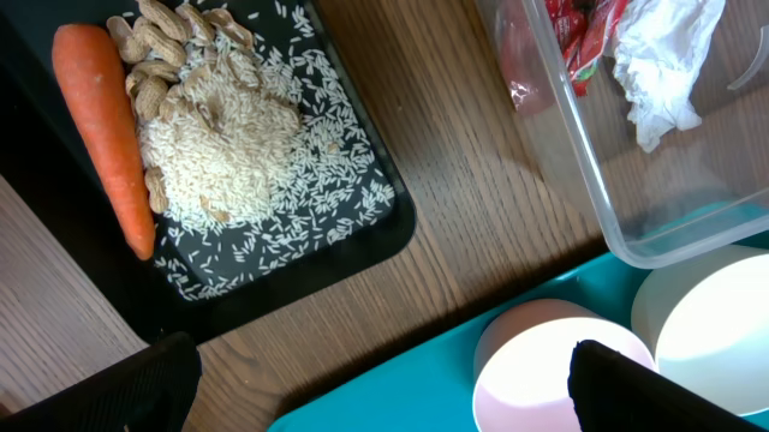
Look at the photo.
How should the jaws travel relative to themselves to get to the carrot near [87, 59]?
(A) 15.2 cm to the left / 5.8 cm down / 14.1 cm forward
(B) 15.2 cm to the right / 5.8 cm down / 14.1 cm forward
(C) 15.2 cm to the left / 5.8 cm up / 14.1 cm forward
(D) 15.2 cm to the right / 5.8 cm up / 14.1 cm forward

C

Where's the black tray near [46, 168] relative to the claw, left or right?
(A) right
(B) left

B

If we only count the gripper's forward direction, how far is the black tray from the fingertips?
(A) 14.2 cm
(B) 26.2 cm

A

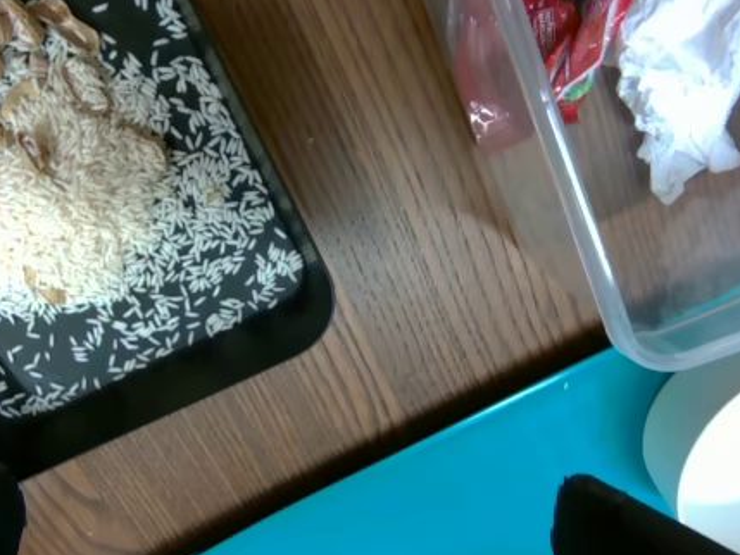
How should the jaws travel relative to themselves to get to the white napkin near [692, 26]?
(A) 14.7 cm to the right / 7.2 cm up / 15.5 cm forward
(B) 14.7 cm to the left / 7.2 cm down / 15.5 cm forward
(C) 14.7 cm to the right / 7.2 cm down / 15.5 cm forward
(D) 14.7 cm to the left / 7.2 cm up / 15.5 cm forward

A

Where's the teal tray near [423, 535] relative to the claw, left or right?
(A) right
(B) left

A

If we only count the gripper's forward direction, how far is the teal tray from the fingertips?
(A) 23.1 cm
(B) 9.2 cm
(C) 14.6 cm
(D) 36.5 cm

C

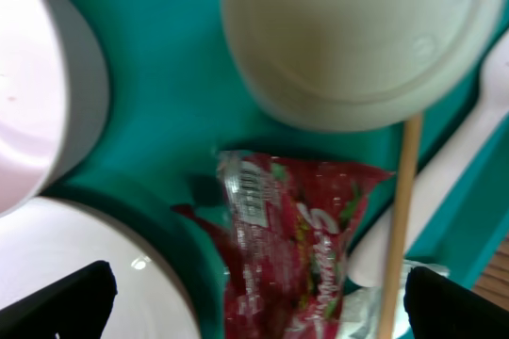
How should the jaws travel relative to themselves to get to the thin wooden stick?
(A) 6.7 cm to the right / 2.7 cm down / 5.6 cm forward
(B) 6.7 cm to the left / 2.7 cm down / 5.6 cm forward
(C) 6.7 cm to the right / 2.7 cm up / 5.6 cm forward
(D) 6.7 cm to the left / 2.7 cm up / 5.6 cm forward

C

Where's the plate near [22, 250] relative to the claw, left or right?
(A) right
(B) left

B

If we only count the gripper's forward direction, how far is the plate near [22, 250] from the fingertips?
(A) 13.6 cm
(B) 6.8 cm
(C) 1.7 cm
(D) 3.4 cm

B

